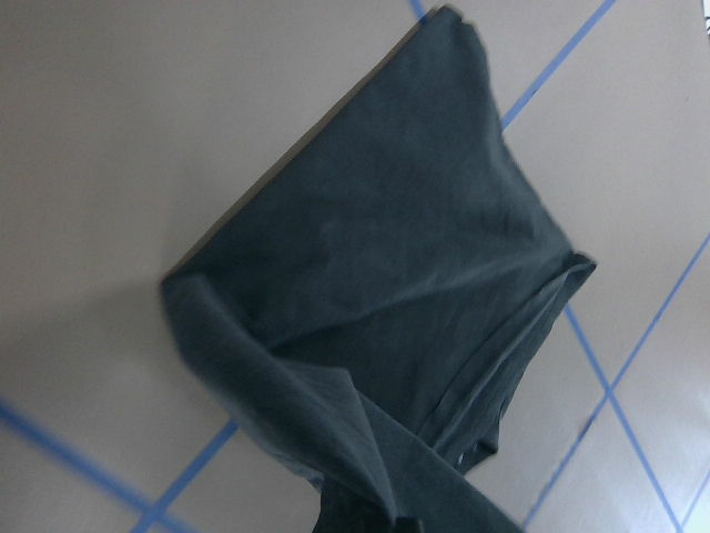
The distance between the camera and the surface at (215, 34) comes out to 333 mm.
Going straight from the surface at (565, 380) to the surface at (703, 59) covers 457 mm.
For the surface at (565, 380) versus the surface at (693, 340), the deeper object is the surface at (693, 340).
